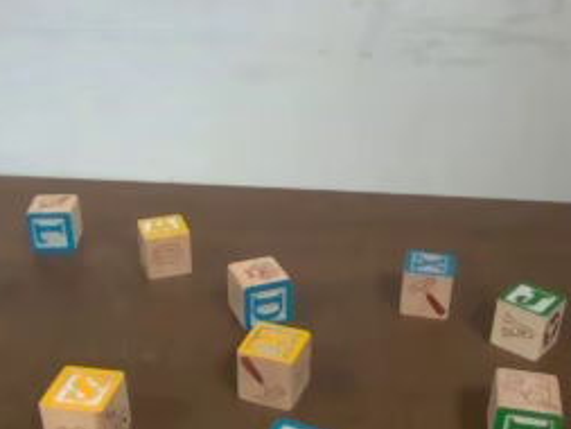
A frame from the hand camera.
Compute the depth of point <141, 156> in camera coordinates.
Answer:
634 mm
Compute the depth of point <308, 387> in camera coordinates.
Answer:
388 mm
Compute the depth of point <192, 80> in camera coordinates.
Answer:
602 mm
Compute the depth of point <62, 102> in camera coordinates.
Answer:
620 mm
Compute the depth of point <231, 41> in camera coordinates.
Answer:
586 mm
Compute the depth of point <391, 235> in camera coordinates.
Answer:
555 mm
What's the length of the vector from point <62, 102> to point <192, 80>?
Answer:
113 mm
